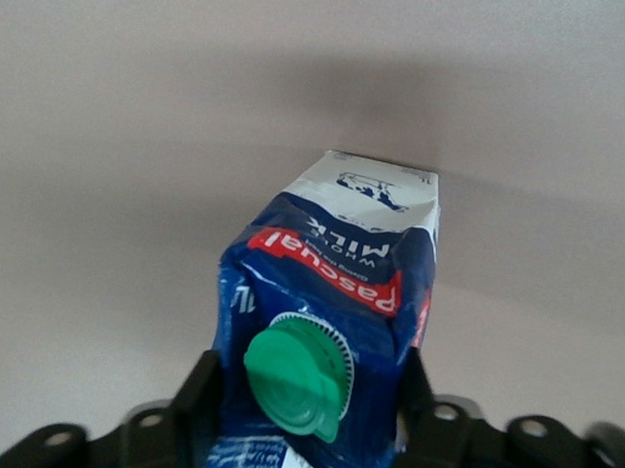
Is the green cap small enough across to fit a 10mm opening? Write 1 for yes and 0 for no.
0

